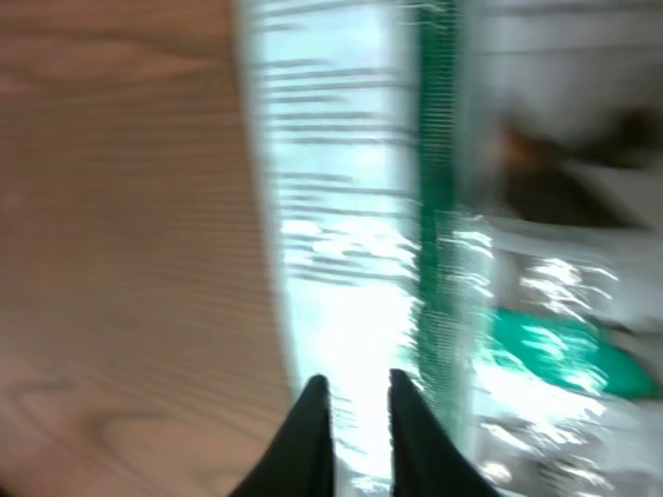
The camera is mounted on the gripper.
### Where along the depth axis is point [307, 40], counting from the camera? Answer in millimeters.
About 138 mm.

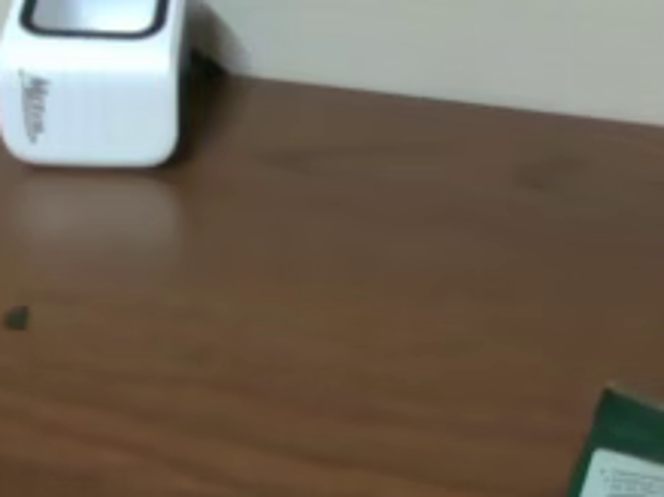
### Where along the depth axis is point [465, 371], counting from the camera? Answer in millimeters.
About 389 mm.

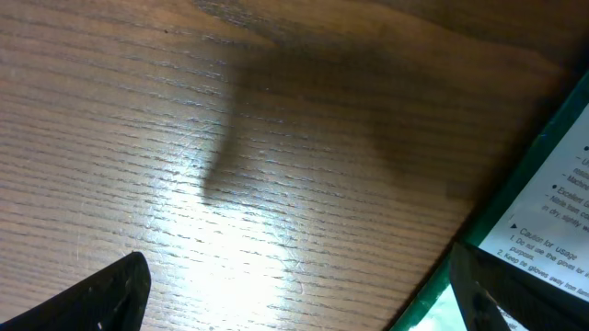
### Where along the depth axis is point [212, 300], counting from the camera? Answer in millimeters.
About 136 mm.

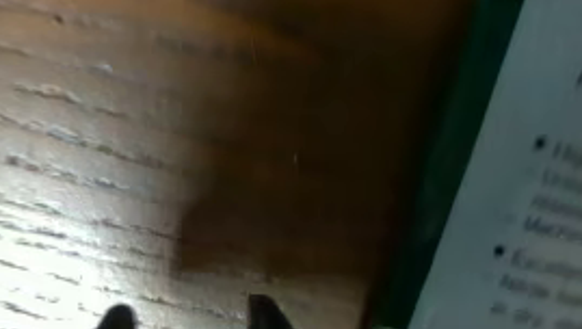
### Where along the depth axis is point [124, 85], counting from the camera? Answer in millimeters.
About 103 mm.

